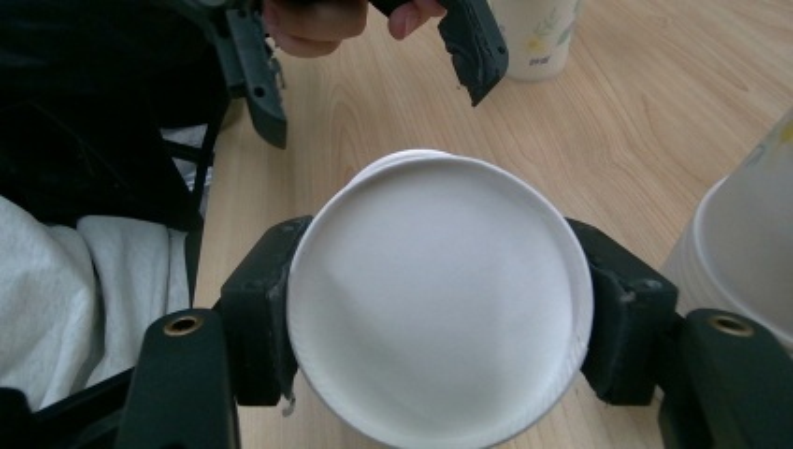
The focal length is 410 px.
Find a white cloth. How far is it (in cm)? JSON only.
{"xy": [94, 275], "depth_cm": 30.4}
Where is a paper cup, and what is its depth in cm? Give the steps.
Location: (438, 313)
Opposite edges: (288, 302), (591, 302)
Span in the image = 591 - 288 = 303 px
Actual span ~ 5.5 cm
Depth = focal length * actual span / span in the image = 410 * 5.5 / 303 = 7.4 cm
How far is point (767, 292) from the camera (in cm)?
10.6
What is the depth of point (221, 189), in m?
0.351
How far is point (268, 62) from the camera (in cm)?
13.1
